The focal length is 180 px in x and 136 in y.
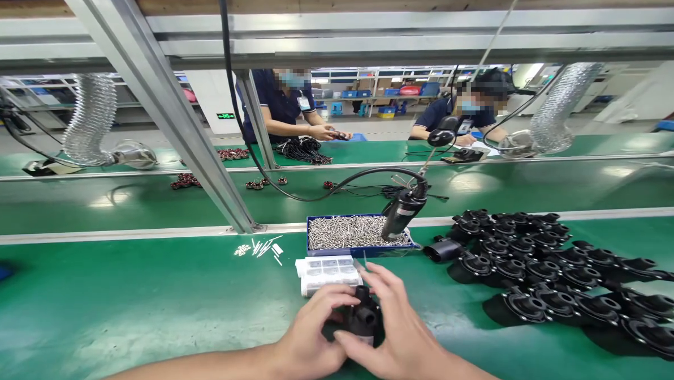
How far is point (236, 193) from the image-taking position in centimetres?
37.7

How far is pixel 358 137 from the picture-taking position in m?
1.70

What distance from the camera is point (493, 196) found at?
2.694 feet

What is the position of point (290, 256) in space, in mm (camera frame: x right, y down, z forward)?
(-111, 205, 403)

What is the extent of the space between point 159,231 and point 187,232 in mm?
86

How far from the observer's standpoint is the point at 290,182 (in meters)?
0.72

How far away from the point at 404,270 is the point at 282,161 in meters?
0.79

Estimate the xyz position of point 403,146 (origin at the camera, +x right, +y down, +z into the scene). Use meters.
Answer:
(0.435, -0.386, 1.242)

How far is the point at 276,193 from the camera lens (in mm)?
677

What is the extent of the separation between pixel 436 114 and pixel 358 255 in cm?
139.0

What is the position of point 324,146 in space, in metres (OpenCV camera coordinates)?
(-0.092, -0.392, 1.229)

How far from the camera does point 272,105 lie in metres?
0.82

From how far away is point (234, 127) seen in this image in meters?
3.25

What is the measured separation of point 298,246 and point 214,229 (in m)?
0.26

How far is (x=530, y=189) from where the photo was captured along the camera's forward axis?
811 mm

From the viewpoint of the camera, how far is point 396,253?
398mm
